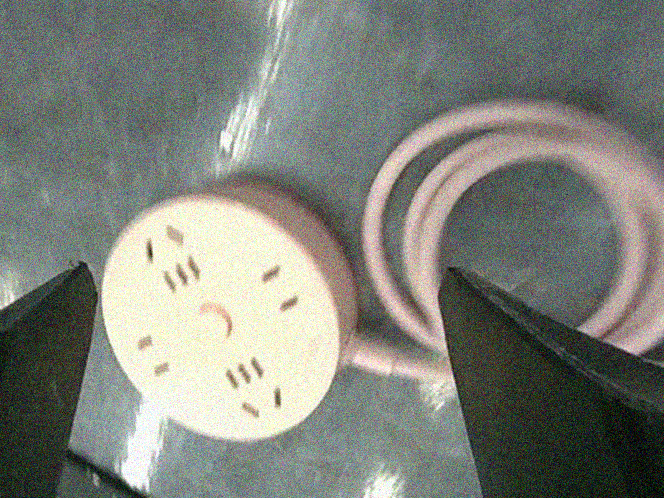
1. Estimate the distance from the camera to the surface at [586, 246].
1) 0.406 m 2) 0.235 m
2
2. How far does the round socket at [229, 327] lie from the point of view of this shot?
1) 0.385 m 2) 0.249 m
2
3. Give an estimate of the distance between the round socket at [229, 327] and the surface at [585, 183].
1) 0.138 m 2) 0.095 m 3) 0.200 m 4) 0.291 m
1
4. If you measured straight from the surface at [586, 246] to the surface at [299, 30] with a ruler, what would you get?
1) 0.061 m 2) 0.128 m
2
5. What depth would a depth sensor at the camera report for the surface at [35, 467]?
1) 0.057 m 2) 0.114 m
2
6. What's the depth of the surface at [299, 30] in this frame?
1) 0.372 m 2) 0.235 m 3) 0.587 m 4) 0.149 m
2
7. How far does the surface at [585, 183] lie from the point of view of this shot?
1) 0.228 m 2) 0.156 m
1
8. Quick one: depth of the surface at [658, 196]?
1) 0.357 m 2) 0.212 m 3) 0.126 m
2
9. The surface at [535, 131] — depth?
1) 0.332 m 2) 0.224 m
2
